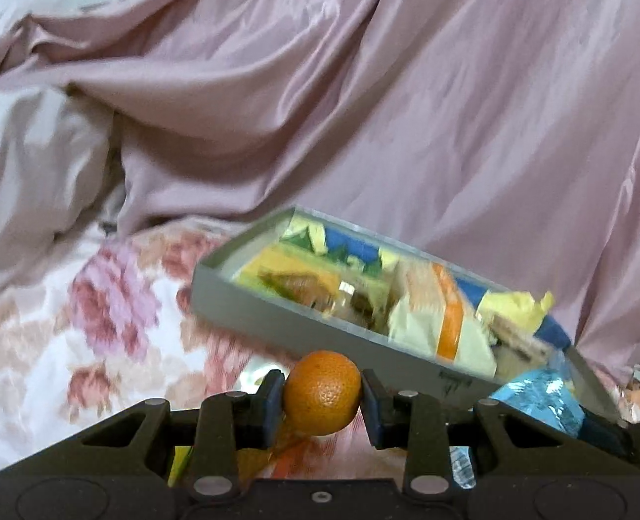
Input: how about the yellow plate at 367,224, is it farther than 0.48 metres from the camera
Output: Not in this picture
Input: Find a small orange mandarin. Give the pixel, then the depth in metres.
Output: 321,393, 0.129 metres
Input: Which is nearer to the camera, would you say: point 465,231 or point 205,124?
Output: Point 205,124
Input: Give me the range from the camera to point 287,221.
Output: 0.445 metres
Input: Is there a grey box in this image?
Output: Yes
